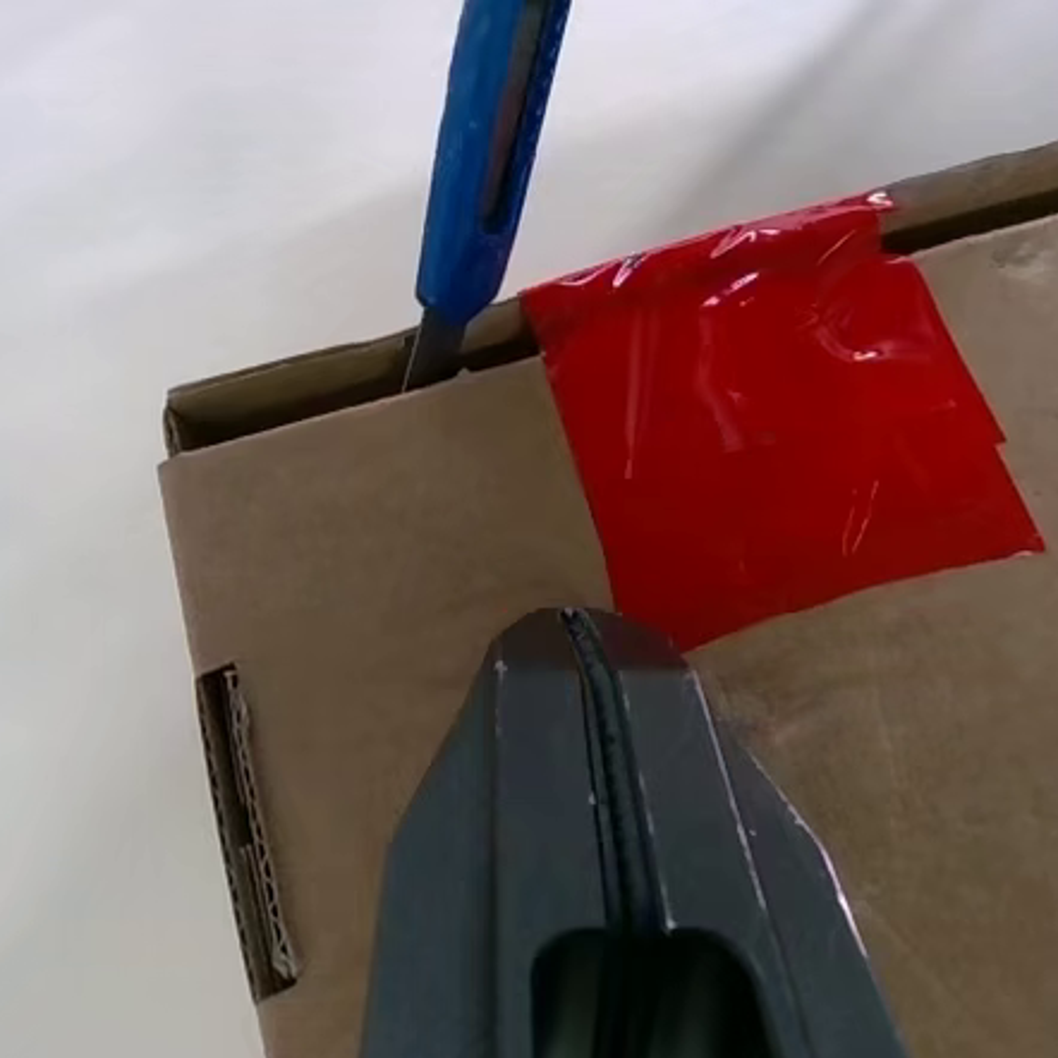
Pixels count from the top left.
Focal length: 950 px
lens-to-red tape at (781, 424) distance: 4.1 inches
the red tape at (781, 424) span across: 1.8 inches
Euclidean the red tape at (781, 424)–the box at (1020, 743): 1.6 inches
